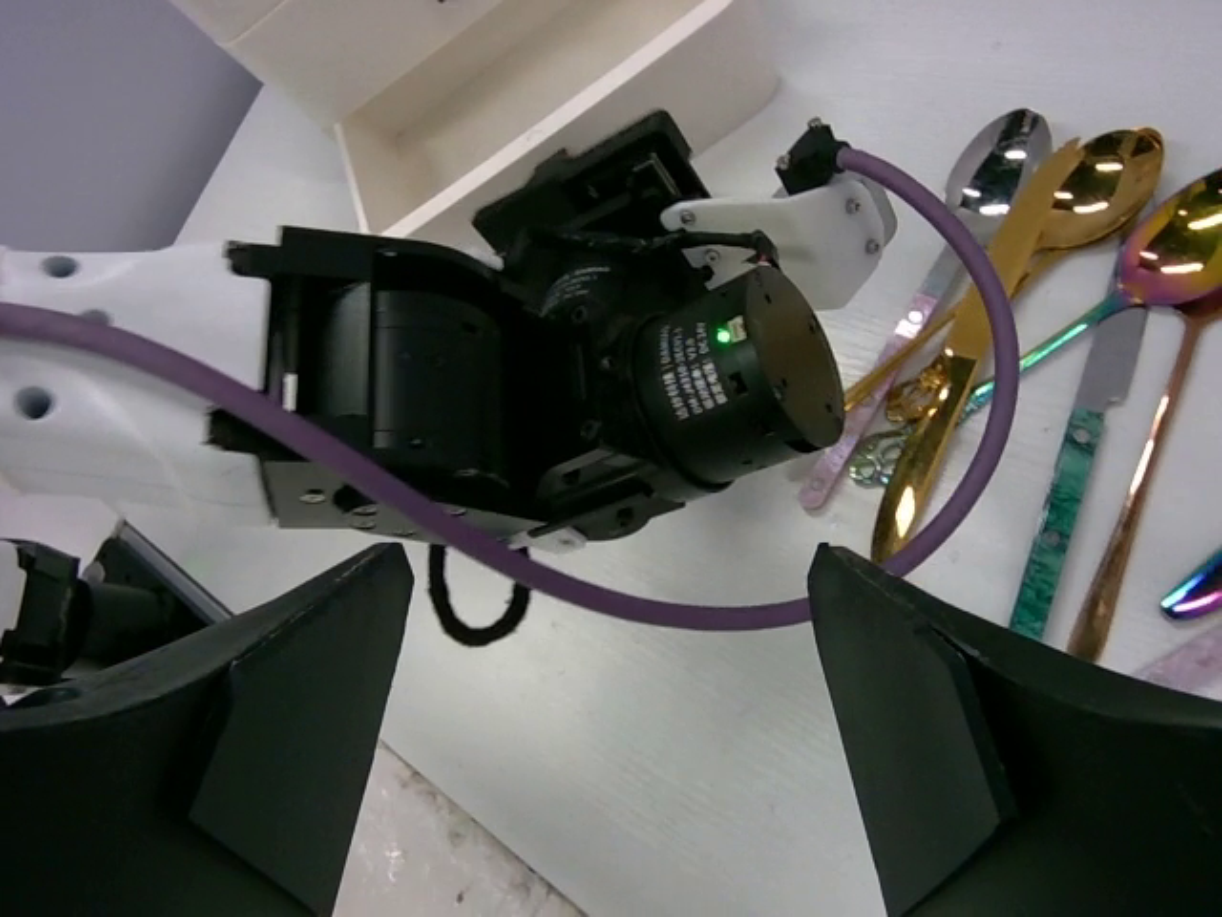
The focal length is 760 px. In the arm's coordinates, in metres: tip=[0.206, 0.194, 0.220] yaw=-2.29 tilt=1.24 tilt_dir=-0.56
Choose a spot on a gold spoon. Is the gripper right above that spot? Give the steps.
Gold spoon: at (1104, 191)
Going straight down, the gripper lands at: (817, 653)
Offset right in the image ≈ 0.145 m
Offset up in the image ≈ 0.185 m
Image right, in the arm's axes = (cos(yaw), sin(yaw)) = (cos(-2.29), sin(-2.29)) = (-0.659, -0.752)
Image up, in the arm's axes = (-sin(yaw), cos(yaw)) = (0.752, -0.659)
Move = offset right × image right + offset up × image up = 0.145 × (-0.659, -0.752) + 0.185 × (0.752, -0.659) = (0.044, -0.231) m
Goal = tip + move = (0.206, 0.194) + (0.044, -0.231) = (0.250, -0.037) m
Length of the move = √(0.044² + (-0.231)²) = 0.235 m
Lined up (within 0.02 m)? 0.235 ≥ 0.02, so no
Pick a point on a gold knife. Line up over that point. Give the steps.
Gold knife: at (969, 339)
Going straight down, the gripper lands at: (817, 653)
Offset right in the image ≈ 0.083 m
Offset up in the image ≈ 0.133 m
Image right, in the arm's axes = (cos(yaw), sin(yaw)) = (cos(-2.29), sin(-2.29)) = (-0.659, -0.752)
Image up, in the arm's axes = (-sin(yaw), cos(yaw)) = (0.752, -0.659)
Move = offset right × image right + offset up × image up = 0.083 × (-0.659, -0.752) + 0.133 × (0.752, -0.659) = (0.045, -0.150) m
Goal = tip + move = (0.206, 0.194) + (0.045, -0.150) = (0.251, 0.044) m
Length of the move = √(0.045² + (-0.150)²) = 0.157 m
Already lined up (within 0.02 m)? 0.157 ≥ 0.02, so no
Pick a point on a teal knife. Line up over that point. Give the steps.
Teal knife: at (1117, 339)
Going straight down, the gripper lands at: (817, 653)
Offset right in the image ≈ 0.140 m
Offset up in the image ≈ 0.124 m
Image right, in the arm's axes = (cos(yaw), sin(yaw)) = (cos(-2.29), sin(-2.29)) = (-0.659, -0.752)
Image up, in the arm's axes = (-sin(yaw), cos(yaw)) = (0.752, -0.659)
Move = offset right × image right + offset up × image up = 0.140 × (-0.659, -0.752) + 0.124 × (0.752, -0.659) = (0.001, -0.187) m
Goal = tip + move = (0.206, 0.194) + (0.001, -0.187) = (0.207, 0.007) m
Length of the move = √(0.001² + (-0.187)²) = 0.187 m
Already lined up (within 0.02 m)? 0.187 ≥ 0.02, so no
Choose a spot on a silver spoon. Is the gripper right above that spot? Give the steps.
Silver spoon: at (995, 163)
Going straight down, the gripper lands at: (817, 653)
Offset right in the image ≈ 0.107 m
Offset up in the image ≈ 0.215 m
Image right, in the arm's axes = (cos(yaw), sin(yaw)) = (cos(-2.29), sin(-2.29)) = (-0.659, -0.752)
Image up, in the arm's axes = (-sin(yaw), cos(yaw)) = (0.752, -0.659)
Move = offset right × image right + offset up × image up = 0.107 × (-0.659, -0.752) + 0.215 × (0.752, -0.659) = (0.091, -0.222) m
Goal = tip + move = (0.206, 0.194) + (0.091, -0.222) = (0.297, -0.028) m
Length of the move = √(0.091² + (-0.222)²) = 0.240 m
Lined up (within 0.02 m)? 0.240 ≥ 0.02, so no
